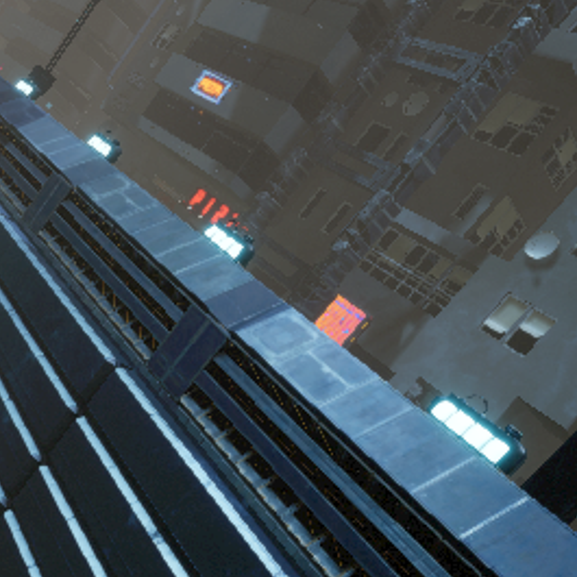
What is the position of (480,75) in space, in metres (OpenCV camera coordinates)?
(5.53, -6.10, 23.60)

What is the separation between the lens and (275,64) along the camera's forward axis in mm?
28424

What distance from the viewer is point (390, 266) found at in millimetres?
25547

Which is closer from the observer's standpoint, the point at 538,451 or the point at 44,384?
the point at 44,384

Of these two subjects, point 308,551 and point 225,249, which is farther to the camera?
point 225,249

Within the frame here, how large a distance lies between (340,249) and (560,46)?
930cm

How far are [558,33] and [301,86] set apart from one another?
8162mm

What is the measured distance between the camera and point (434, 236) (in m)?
23.9

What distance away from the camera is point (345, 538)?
7.11 meters

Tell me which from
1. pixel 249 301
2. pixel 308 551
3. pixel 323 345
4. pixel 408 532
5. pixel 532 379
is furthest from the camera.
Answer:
pixel 532 379

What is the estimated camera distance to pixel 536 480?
8.76 m

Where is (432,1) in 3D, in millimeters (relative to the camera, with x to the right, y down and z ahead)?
(4552, -9300, 26609)

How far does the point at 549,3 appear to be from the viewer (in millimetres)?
23041

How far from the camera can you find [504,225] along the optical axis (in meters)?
26.4

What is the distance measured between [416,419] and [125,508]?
12.2 ft

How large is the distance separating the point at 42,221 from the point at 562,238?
1469 cm

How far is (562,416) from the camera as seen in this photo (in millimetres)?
18922

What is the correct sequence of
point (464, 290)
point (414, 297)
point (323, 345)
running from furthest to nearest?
point (414, 297) > point (464, 290) > point (323, 345)

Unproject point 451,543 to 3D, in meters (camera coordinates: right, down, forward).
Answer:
(1.55, 2.48, 6.66)

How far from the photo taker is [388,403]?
324 inches

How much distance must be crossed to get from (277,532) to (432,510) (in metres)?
1.73

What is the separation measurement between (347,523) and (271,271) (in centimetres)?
1754

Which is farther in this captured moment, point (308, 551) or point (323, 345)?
point (323, 345)
